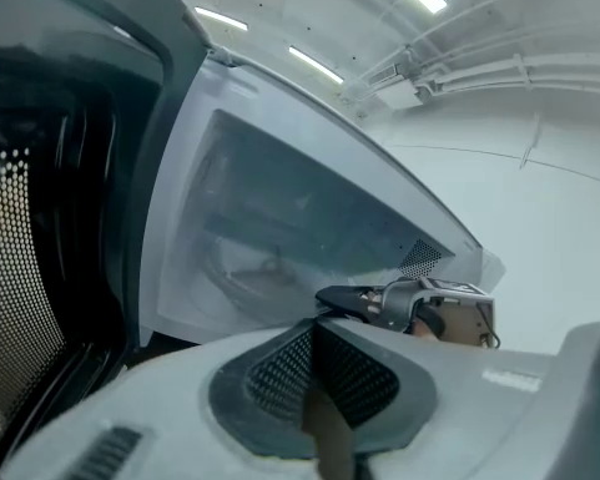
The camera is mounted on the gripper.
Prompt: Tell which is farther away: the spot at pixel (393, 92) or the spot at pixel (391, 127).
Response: I'd go with the spot at pixel (391, 127).

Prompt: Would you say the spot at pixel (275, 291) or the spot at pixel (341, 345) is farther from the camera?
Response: Looks like the spot at pixel (275, 291).

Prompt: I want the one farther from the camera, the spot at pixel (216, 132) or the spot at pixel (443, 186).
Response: My answer is the spot at pixel (443, 186).

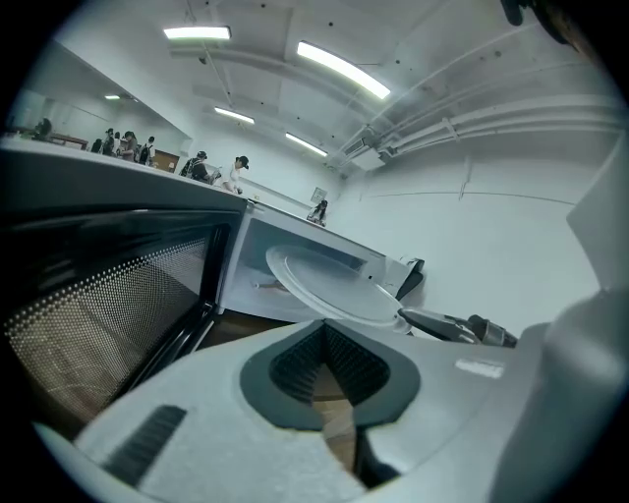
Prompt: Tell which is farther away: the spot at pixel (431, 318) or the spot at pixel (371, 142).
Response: I'd go with the spot at pixel (371, 142).

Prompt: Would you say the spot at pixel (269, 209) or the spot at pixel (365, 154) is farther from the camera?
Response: Looks like the spot at pixel (365, 154).

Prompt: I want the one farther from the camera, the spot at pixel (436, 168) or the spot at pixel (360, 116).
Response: My answer is the spot at pixel (360, 116).

